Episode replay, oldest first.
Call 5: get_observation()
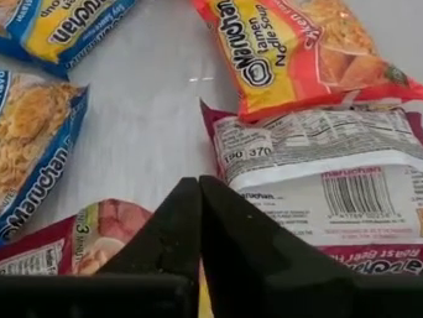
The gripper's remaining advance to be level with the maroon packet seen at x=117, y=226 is 5.7 centimetres.
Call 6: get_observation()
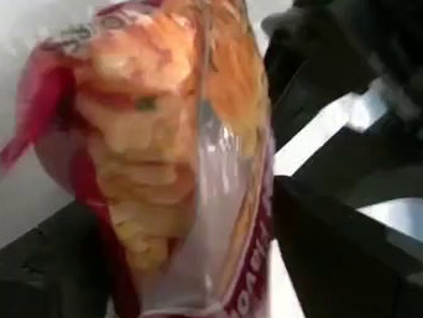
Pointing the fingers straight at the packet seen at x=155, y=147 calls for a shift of 1.1 centimetres to the left and 2.6 centimetres up.
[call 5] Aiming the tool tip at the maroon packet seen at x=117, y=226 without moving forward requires 2.8 centimetres to the left and 5.2 centimetres down.
